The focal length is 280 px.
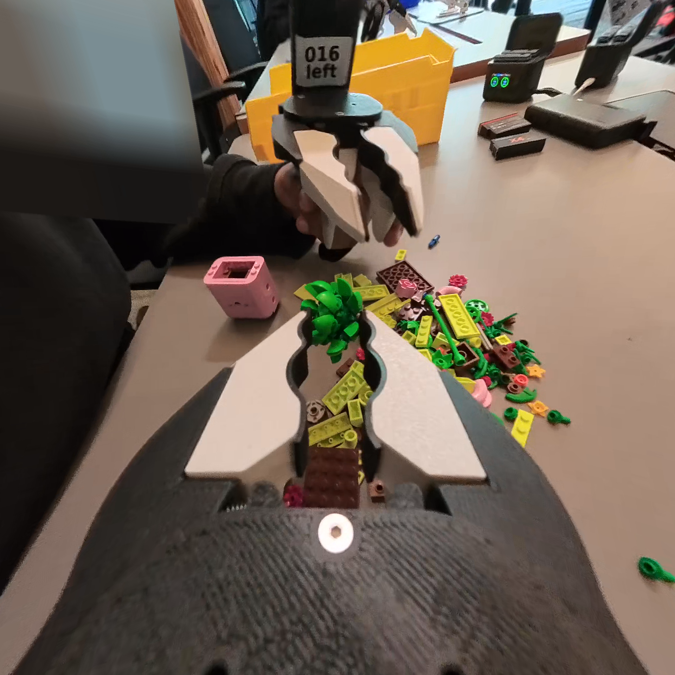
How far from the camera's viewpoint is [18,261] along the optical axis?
7.98 inches

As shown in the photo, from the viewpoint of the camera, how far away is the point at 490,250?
0.270 metres

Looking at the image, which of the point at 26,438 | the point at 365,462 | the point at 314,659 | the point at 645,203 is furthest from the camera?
the point at 645,203

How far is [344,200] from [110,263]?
0.269 metres

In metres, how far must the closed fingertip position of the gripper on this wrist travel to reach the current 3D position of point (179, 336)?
0.200

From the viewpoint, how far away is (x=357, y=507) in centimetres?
15.6

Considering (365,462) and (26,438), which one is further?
(26,438)

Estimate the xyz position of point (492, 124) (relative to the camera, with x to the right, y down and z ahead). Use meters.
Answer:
(0.222, -0.305, 0.405)

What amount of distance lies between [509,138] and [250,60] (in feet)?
9.066

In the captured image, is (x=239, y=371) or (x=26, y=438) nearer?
(x=239, y=371)

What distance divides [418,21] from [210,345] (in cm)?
145.7

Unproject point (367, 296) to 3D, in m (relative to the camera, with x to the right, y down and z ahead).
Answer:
(0.027, -0.037, 0.255)

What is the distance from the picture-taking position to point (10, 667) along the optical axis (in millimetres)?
148

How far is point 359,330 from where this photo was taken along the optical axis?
0.146 m

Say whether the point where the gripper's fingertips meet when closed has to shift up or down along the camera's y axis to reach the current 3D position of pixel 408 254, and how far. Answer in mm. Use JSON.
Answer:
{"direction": "up", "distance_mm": 71}

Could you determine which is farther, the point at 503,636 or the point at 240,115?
the point at 240,115

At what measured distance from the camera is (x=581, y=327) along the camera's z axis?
0.204 meters

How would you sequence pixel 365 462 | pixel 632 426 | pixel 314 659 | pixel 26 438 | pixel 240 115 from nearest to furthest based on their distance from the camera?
pixel 314 659, pixel 365 462, pixel 632 426, pixel 26 438, pixel 240 115

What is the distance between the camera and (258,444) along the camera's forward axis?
6.9 cm

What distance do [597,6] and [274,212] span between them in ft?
11.370

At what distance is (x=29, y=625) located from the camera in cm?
15.7

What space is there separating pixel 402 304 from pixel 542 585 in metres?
0.206

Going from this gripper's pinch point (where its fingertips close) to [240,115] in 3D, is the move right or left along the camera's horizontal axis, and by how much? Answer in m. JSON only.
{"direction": "left", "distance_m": 0.226}

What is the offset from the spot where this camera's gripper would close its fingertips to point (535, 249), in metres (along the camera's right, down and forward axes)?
(0.181, -0.066, 0.106)

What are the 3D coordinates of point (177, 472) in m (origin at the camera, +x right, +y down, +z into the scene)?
(-0.036, 0.030, 0.064)

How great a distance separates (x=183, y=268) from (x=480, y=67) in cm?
71.7

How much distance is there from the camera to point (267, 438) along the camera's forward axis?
7.1cm
